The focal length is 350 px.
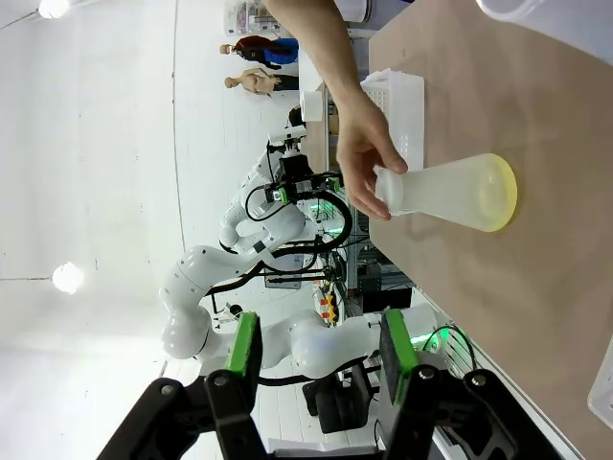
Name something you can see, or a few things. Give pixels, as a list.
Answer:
- flask [450,196]

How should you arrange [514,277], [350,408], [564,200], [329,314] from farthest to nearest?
[350,408]
[329,314]
[514,277]
[564,200]

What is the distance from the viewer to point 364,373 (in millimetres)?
2590

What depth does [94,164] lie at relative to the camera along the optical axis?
376.2cm

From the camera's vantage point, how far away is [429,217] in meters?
0.630

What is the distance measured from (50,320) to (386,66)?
4.499 m

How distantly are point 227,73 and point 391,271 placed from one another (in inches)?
133.76

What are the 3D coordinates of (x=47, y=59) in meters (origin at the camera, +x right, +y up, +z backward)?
(-3.461, 2.334, -3.244)

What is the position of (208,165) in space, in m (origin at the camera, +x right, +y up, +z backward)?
(-1.265, 0.894, -4.229)

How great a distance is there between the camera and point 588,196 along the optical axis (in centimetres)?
26.4

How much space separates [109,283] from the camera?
4.054 meters

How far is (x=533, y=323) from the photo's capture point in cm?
35.4

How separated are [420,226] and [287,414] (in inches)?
99.53

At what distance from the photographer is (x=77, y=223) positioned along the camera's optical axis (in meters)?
3.806

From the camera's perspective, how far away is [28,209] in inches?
138.70

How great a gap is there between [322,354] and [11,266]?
193.05 inches

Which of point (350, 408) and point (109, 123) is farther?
point (109, 123)

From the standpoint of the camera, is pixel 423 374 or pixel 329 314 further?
pixel 329 314
